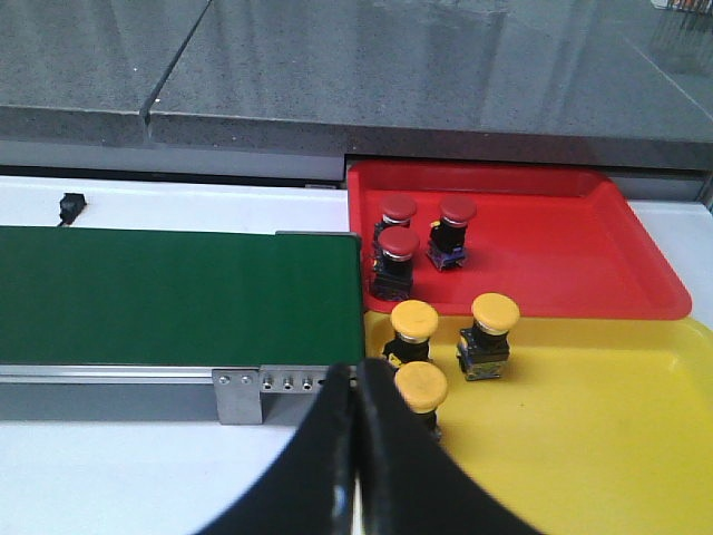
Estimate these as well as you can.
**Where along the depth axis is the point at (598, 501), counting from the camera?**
15.8 inches

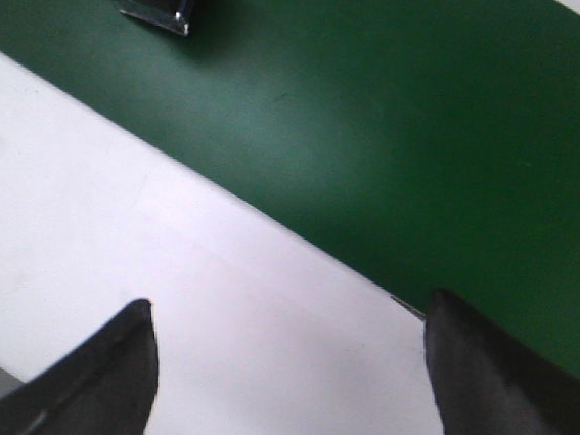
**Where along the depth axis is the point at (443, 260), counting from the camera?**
8.7 inches

